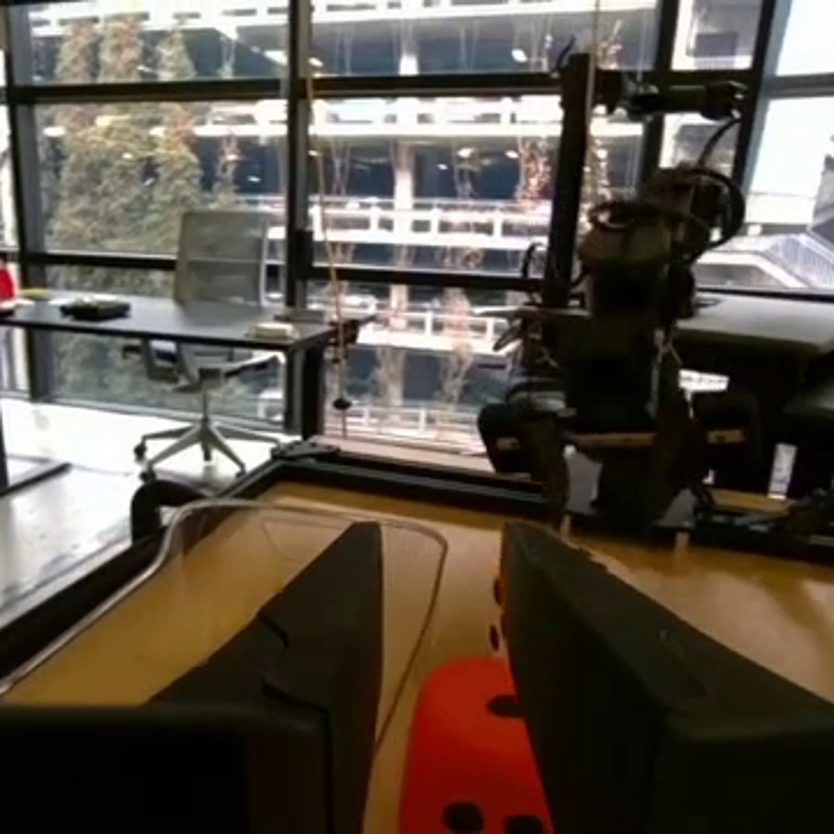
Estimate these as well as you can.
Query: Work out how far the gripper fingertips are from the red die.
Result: The distance from the fingertips to the red die is 9.7 inches.
